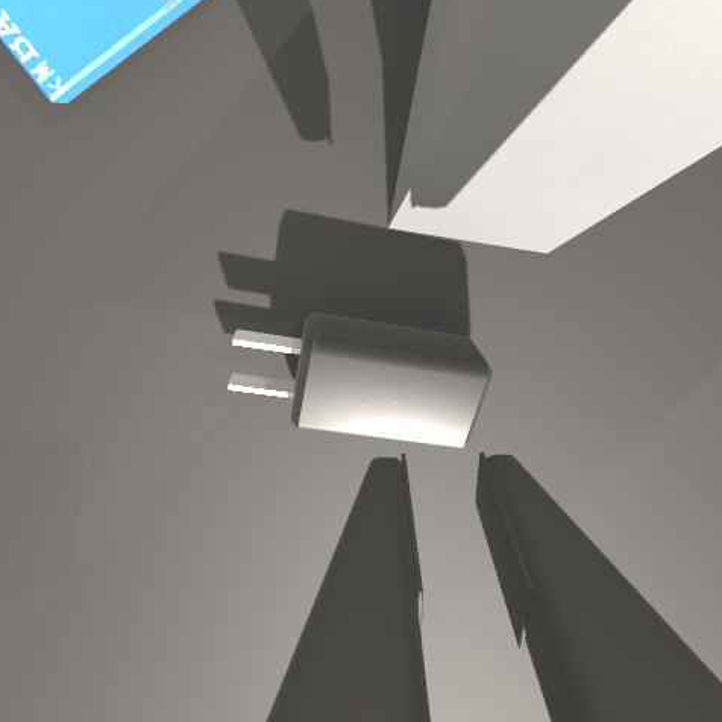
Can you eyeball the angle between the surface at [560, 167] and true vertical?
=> about 33°
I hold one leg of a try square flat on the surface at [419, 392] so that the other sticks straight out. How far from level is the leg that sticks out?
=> about 90°
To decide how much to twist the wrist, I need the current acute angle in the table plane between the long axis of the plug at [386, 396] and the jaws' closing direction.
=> about 13°
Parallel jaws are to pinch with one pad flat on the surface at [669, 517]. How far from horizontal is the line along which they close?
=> about 90°
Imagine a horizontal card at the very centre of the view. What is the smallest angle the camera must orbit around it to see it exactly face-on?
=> about 27°
